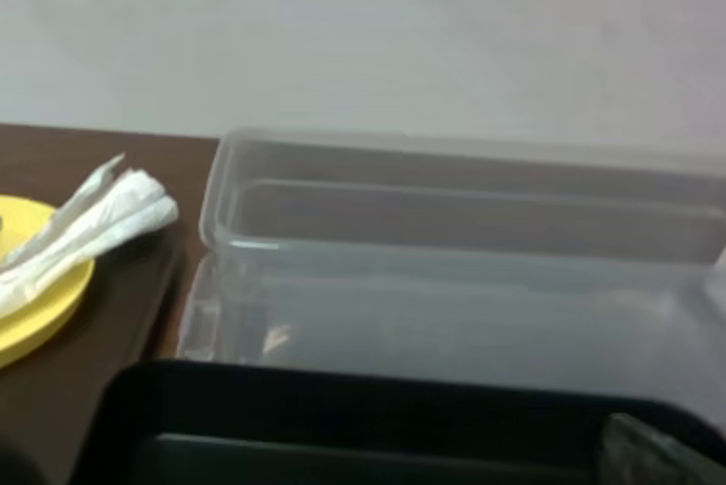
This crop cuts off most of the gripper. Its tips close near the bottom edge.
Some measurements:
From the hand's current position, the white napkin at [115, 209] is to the left.
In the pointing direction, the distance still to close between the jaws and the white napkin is 0.30 m.
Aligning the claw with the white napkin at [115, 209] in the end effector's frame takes 0.10 m left and 0.08 m down.
